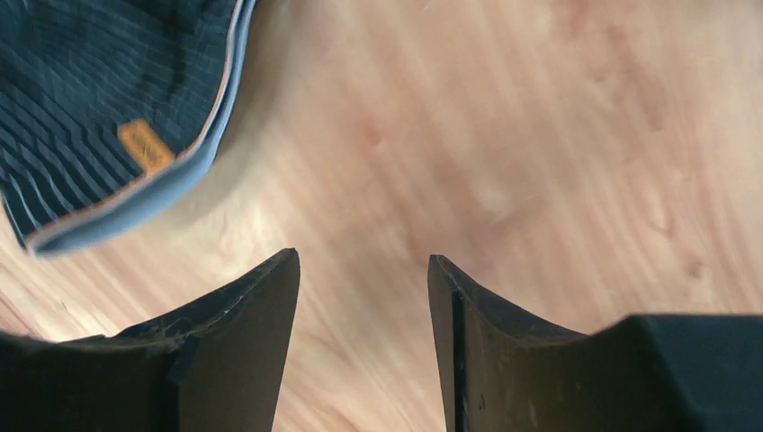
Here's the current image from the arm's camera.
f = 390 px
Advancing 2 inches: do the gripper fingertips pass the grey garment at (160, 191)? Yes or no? Yes.
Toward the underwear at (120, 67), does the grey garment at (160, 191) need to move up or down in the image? up
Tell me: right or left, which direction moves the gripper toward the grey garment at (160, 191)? left
